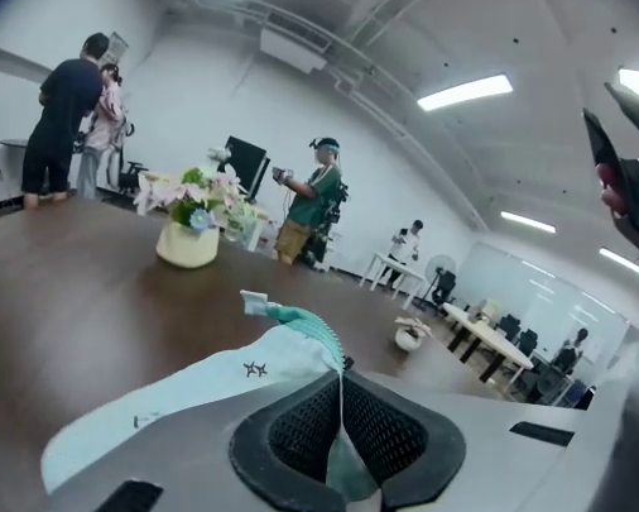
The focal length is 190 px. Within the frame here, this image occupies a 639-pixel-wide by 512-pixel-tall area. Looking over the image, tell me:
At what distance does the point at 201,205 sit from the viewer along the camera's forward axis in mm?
297

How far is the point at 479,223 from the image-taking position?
407.7 cm

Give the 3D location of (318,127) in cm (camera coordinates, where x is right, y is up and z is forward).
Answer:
(-4.0, 212.6, 289.7)

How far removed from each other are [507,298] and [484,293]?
60.4 cm

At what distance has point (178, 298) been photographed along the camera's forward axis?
249mm

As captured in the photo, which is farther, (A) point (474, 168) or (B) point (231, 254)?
(A) point (474, 168)

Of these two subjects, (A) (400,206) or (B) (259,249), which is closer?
(B) (259,249)

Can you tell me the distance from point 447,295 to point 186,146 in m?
5.951

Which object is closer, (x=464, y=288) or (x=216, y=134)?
(x=216, y=134)

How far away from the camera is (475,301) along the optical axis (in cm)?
396.2

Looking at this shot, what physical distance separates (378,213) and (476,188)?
2854 millimetres

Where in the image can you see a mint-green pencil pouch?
(210, 392)

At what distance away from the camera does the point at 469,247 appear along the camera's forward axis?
184.15 inches

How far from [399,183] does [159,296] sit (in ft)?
13.359

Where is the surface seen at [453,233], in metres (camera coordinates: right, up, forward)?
(3.501, 0.673, 4.357)

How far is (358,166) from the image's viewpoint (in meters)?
3.262

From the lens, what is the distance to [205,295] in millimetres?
287

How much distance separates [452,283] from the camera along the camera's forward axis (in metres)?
3.916
